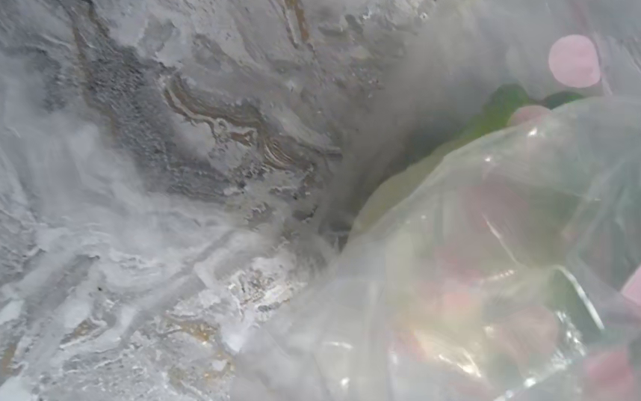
**Question:** Give me the depth of the spot at <89, 334>.
(A) 8.3 inches
(B) 5.4 inches
**Answer:** (A) 8.3 inches

**Question:** What's the depth of the spot at <285, 274> in this frame?
(A) 5.1 inches
(B) 2.5 inches
(C) 10.3 inches
**Answer:** (C) 10.3 inches

**Question:** which is nearer, the spot at <276, 111> or the spot at <73, 10>
(A) the spot at <73, 10>
(B) the spot at <276, 111>
**Answer:** (A) the spot at <73, 10>

**Question:** How far away does the spot at <172, 381> sit from the point where this was shot?
(A) 4.8 inches
(B) 2.6 inches
(C) 8.9 inches
**Answer:** (C) 8.9 inches

**Question:** Find the depth of the spot at <7, 35>.
(A) 8.4 inches
(B) 1.8 inches
(C) 0.8 inches
(D) 3.9 inches
**Answer:** (A) 8.4 inches

**Question:** How far into the scene is the spot at <226, 102>, counting from the camera?
(A) 10.2 inches
(B) 15.0 inches
(C) 7.0 inches
(D) 21.9 inches
**Answer:** (A) 10.2 inches

**Question:** distance from the spot at <276, 111> to the spot at <89, 334>?
(A) 10.4 inches
(B) 5.5 inches
**Answer:** (B) 5.5 inches

